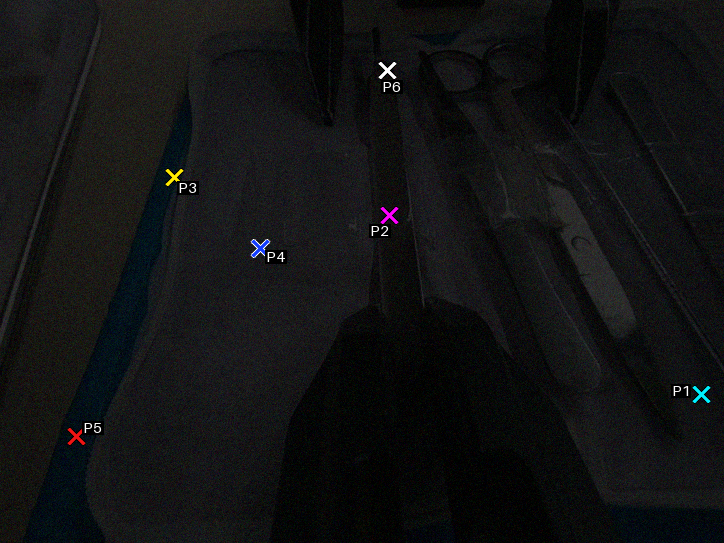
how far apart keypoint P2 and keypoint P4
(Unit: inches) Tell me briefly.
Looks like 1.4 inches.
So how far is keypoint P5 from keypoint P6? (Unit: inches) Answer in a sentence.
They're about 5.4 inches apart.
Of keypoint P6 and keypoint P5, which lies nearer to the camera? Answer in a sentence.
The nearer one is keypoint P5.
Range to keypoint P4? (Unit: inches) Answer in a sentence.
It's about 4.6 inches away.
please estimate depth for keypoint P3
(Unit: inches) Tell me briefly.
5.0 inches.
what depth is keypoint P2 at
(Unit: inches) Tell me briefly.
4.6 inches, roughly.
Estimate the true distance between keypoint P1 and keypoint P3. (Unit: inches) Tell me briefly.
Approximately 5.5 inches.
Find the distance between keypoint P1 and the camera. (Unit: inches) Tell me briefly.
Somewhere near 3.7 inches.
